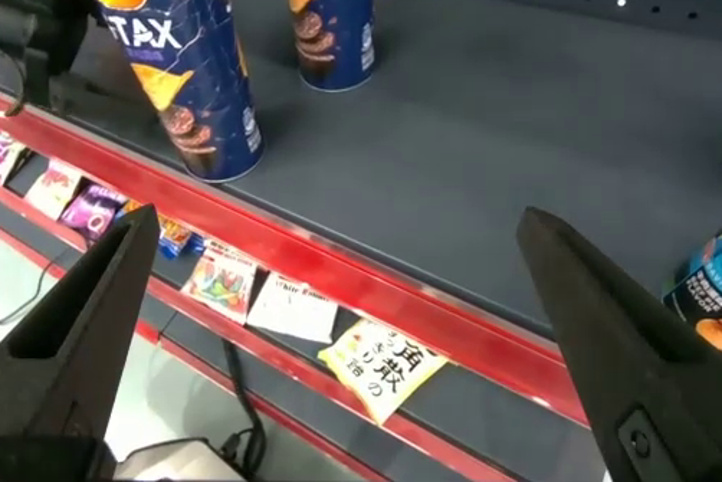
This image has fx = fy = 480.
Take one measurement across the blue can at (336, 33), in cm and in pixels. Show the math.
Actual size ≈ 5.7 cm
Edges: (295, 34), (371, 33)
Apparent size = sqrt((371 - 295)^2 + (34 - 33)^2) = 76 px
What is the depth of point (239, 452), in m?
1.08
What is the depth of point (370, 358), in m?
0.66
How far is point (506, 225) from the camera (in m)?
0.30
